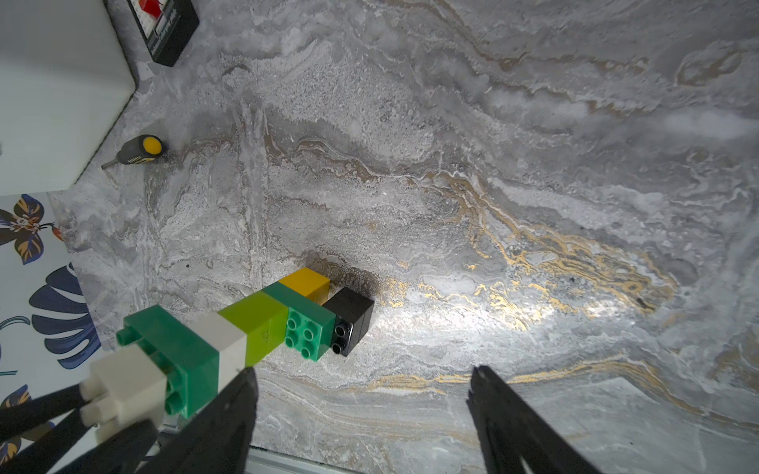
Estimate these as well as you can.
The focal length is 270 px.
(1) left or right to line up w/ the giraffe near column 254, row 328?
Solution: Left.
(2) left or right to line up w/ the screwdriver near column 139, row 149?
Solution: Left.
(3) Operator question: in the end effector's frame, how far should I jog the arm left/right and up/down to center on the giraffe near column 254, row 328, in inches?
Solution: Left: 3.1 inches, down: 1.9 inches.
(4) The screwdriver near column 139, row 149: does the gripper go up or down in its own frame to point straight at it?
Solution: Up.
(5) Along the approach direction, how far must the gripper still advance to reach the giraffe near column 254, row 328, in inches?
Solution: Approximately 2.8 inches.
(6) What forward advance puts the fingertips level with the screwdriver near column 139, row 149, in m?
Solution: Approximately 0.251 metres.
